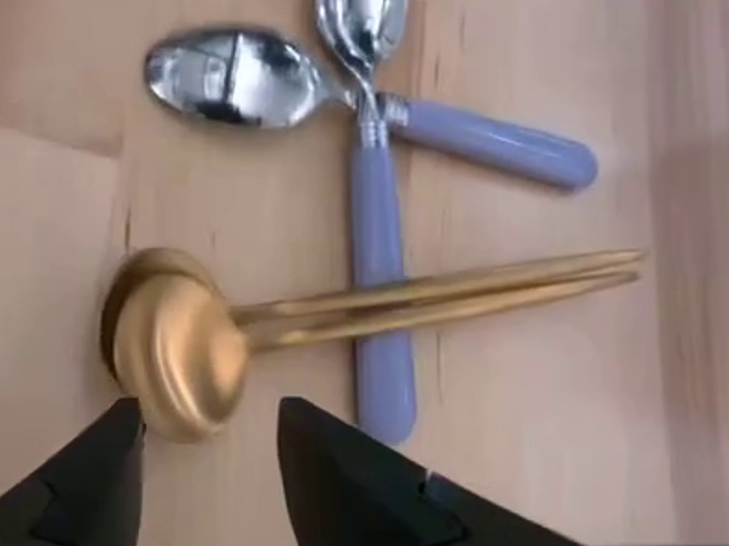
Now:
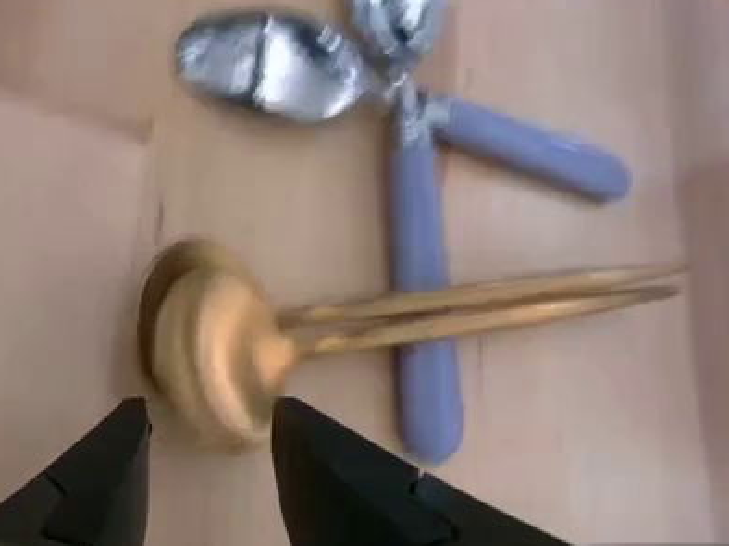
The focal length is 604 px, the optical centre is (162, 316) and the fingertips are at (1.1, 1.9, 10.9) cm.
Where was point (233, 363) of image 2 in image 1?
[188, 359]
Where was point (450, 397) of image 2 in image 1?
[407, 383]
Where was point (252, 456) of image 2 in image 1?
[207, 446]
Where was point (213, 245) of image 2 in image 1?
[174, 251]
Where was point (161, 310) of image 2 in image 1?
[121, 313]
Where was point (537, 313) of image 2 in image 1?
[498, 302]
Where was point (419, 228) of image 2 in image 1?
[378, 225]
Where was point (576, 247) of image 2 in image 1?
[541, 235]
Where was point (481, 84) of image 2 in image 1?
[453, 80]
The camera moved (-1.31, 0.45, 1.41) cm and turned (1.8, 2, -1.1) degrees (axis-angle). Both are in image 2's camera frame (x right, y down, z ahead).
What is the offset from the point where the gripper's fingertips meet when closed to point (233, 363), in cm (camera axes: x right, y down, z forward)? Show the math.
Match in image 1: (188, 359)
Lens distortion: small
Corrected for the turn = (188, 359) rotated by (-1.8, -2, 1.1) degrees = (166, 378)
Parallax in x = 166 − 233 = -67 px
Pixels from centre = 166 − 162 = 4 px
Depth = (focal length × move right − pixels from centre × move ahead) / parallax = (604 × (-1.31) − 4 × 1.41) / (-67) = (-791.24 − 5.64) / (-67) = -796.88 / (-67) = 11.9 cm
Right of the camera = (x − centre x) × depth / focal length = (233 − 162) × 11.9 / 604 = 1.4 cm
Down from the camera = (y − centre y) × depth / focal length = (363 − 316) × 11.9 / 604 = 0.9 cm
From the fingertips = (right, down, depth) − fingertips = (1.4, 0.9, 11.9) − (1.1, 1.9, 10.9) = (0.3, -1.0, 1.0) cm
Would the fingertips close on that exact spot? maybe
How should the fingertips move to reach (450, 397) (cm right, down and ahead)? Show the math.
Match in image 1: (407, 383)
Lens distortion: small
Corrected for the turn = (407, 383) rotated by (-1.8, -2, 1.1) degrees = (382, 406)
Parallax in x = 382 − 450 = -68 px
Pixels from centre = 382 − 162 = 220 px
Depth = (focal length × move right − pixels from centre × move ahead) / parallax = (604 × (-1.31) − 220 × 1.41) / (-68) = (-791.24 − 310.2) / (-68) = -1101.44 / (-68) = 16.2 cm
Right of the camera = (x − centre x) × depth / focal length = (450 − 162) × 16.2 / 604 = 7.7 cm
Down from the camera = (y − centre y) × depth / focal length = (397 − 316) × 16.2 / 604 = 2.2 cm
From the fingertips = (right, down, depth) − fingertips = (7.7, 2.2, 16.2) − (1.1, 1.9, 10.9) = (6.6, 0.3, 5.3) cm
Would the fingertips close on that exact spot? no
